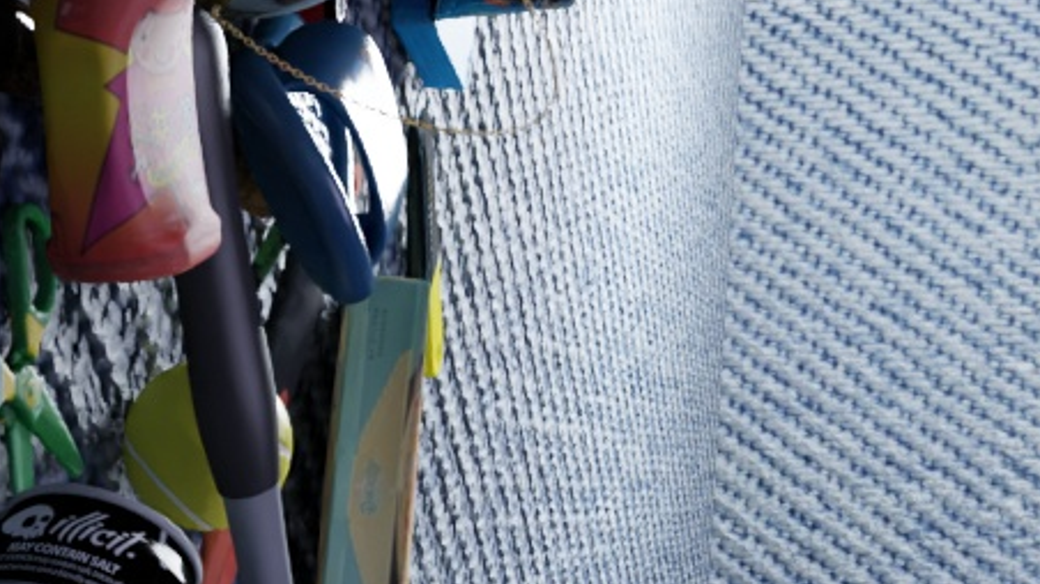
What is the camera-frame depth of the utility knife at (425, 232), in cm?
120.2
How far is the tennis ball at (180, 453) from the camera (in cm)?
81.1
